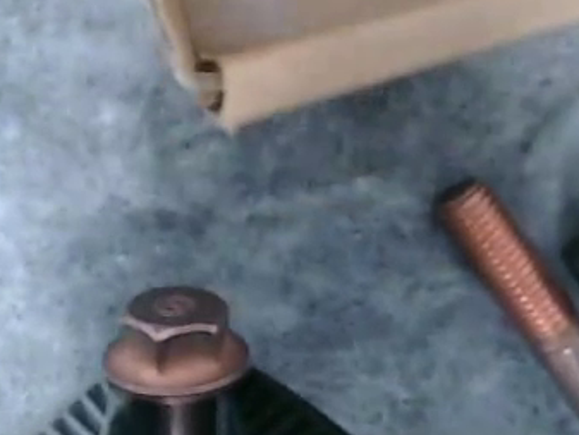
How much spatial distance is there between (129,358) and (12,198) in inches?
1.54

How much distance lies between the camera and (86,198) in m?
0.13

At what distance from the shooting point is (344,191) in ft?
0.44

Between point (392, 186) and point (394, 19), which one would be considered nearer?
point (394, 19)

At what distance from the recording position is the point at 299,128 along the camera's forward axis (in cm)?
13.3

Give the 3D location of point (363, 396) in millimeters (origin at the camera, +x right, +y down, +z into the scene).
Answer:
(13, 32, 138)

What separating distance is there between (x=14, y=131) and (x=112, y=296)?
0.03 m

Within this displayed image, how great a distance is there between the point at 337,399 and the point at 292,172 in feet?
0.14

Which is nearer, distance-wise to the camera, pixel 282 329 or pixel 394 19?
pixel 394 19

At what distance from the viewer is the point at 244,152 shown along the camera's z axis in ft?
0.43

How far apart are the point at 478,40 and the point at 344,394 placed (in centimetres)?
6.5

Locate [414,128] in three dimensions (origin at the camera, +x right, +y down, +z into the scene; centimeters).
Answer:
(2.1, -1.5, 13.4)

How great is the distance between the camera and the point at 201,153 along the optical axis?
0.13m

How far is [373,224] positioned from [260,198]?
20 mm

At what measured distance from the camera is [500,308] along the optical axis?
135mm

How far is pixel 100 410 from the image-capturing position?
0.11m

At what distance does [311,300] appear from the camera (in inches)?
5.33

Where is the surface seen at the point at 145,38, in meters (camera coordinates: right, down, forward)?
(-0.024, -0.029, 0.129)

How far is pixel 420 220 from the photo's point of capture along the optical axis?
0.14 m

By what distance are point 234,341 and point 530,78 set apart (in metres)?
0.07
